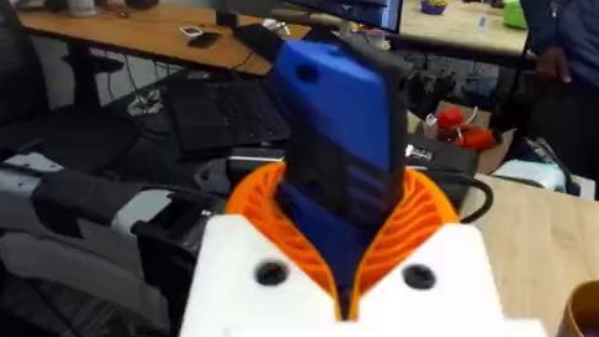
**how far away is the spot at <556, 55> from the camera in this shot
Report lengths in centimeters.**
123.9 cm.

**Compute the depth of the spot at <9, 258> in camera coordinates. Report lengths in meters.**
0.466 m.

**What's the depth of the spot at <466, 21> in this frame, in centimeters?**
255.3 cm.

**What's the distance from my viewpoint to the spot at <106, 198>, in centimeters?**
41.1 cm.

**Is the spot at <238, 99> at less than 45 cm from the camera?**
No.

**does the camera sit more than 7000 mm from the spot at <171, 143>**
No.

